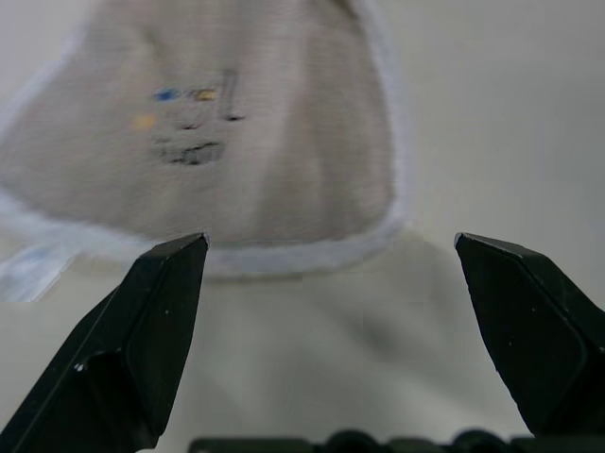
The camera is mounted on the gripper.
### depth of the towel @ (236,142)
That's 0.152 metres.

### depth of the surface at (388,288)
That's 0.118 metres.

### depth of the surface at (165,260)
That's 0.075 metres.

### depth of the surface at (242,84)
That's 0.166 metres.

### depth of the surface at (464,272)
That's 0.097 metres.

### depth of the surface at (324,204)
That's 0.134 metres.

